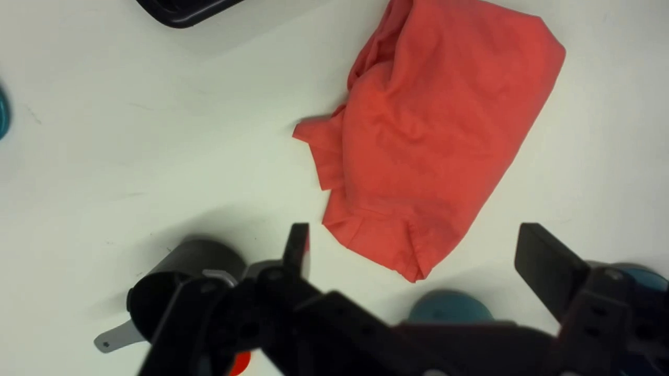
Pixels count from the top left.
Question: Which lies at a shorter distance from the camera: point (504, 261) or the cloth at pixel (439, 120)?
[1] the cloth at pixel (439, 120)
[2] point (504, 261)
Answer: 1

Question: What is the depth value of point (463, 27)?
[1] 8.4 cm
[2] 32.9 cm
[3] 16.6 cm
[4] 4.2 cm
Answer: 2

Question: I'm wondering how far point (493, 132) is from the cloth at pixel (439, 120).
[1] 11.1 cm
[2] 7.2 cm
[3] 4.6 cm
[4] 17.2 cm
Answer: 3

Question: Point (427, 212) — depth?
[1] 81.8 cm
[2] 39.2 cm
[3] 18.8 cm
Answer: 2

Question: I'd like to know the distance between point (446, 193) and point (504, 261).
[1] 10.7 cm
[2] 21.4 cm
[3] 15.1 cm
Answer: 3

Question: Please determine how far apart point (463, 27) and point (196, 68) are.
[1] 14.5 cm
[2] 4.3 cm
[3] 26.7 cm
[4] 7.9 cm
Answer: 3

